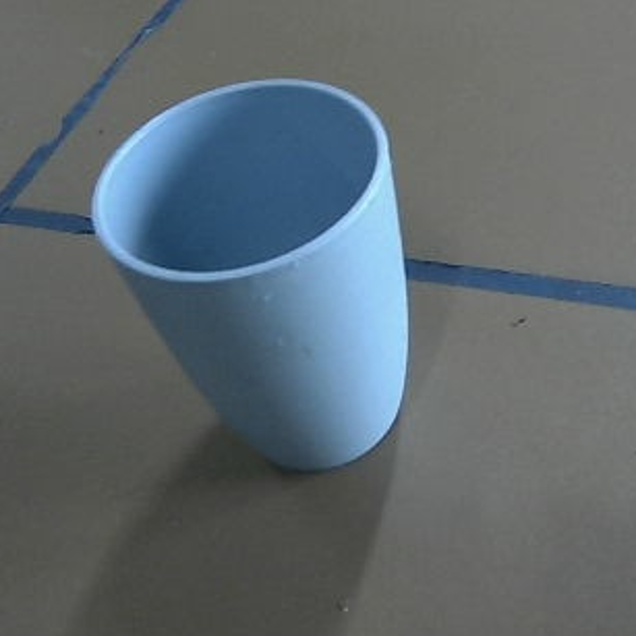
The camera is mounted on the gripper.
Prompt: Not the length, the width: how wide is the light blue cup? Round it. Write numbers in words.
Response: seven centimetres

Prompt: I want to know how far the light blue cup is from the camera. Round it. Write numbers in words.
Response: twenty-nine centimetres

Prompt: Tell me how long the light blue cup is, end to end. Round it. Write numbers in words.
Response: twelve centimetres

